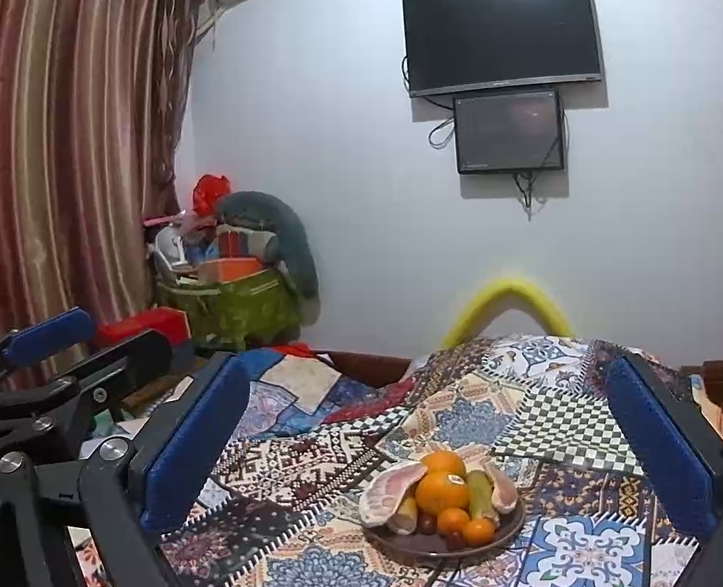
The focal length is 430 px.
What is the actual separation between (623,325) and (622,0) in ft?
4.109

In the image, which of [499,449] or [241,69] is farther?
[241,69]

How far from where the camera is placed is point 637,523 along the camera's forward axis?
0.373m

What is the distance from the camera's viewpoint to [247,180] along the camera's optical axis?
207.5cm

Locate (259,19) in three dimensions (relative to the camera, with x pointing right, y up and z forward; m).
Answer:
(-0.575, 1.359, 1.822)

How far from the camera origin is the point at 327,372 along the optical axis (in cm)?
125.5

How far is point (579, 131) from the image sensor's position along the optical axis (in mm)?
1309

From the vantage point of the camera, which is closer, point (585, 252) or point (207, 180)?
point (585, 252)

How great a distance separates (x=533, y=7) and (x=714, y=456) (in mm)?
1619

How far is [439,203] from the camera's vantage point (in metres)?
1.647

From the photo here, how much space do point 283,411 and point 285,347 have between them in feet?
0.994

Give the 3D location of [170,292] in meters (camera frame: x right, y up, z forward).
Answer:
(-0.897, -0.016, 1.872)

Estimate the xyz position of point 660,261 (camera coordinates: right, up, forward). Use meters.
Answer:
(1.085, 0.091, 1.295)

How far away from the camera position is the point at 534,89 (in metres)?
1.297

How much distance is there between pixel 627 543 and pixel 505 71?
1458 millimetres

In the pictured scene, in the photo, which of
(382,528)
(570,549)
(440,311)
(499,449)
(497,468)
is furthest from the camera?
(440,311)

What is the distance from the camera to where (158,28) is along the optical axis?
1.805 metres

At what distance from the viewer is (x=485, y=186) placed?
153.9cm

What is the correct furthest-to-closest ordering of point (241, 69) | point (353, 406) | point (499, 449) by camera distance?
point (241, 69), point (353, 406), point (499, 449)

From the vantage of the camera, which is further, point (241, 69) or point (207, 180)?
point (207, 180)

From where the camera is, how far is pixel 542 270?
1527 millimetres

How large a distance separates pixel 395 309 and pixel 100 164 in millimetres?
1522

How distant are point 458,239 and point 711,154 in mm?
1049
